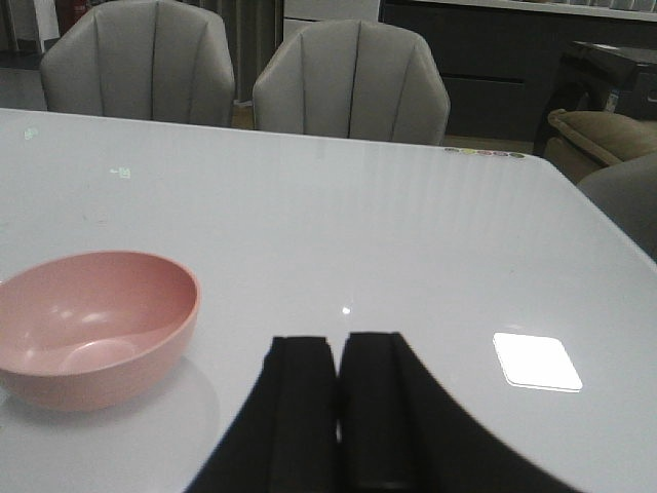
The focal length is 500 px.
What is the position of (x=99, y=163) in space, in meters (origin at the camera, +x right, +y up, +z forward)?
(-0.313, 0.098, 0.705)

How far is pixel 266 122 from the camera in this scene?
48.74 inches

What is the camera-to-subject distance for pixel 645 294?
50.9 centimetres

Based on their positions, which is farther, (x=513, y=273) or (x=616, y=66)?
(x=616, y=66)

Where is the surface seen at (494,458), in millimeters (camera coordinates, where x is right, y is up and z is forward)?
(25, -33, 76)

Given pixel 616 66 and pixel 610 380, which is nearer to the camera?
pixel 610 380

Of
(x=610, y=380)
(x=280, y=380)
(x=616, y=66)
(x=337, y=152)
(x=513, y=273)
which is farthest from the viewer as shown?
(x=616, y=66)

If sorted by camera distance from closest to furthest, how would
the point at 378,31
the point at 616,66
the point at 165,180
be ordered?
the point at 165,180 → the point at 378,31 → the point at 616,66

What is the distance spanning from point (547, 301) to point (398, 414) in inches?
17.15

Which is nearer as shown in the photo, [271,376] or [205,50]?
[271,376]

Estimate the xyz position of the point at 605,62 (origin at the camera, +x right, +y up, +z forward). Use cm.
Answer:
(97.1, 59.9, 176.9)

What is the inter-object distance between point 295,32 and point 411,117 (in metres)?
0.37

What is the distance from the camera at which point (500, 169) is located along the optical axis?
0.81 m

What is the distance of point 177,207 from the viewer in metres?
0.60

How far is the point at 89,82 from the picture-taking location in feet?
4.29

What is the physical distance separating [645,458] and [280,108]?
107.8 cm

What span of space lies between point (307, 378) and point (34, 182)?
64.6cm

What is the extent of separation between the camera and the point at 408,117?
4.115 ft

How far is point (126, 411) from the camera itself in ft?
1.07

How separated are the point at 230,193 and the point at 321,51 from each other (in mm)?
765

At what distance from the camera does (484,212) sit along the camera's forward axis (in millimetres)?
660

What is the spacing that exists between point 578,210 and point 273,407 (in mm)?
698

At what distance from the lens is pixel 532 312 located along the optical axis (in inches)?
18.28
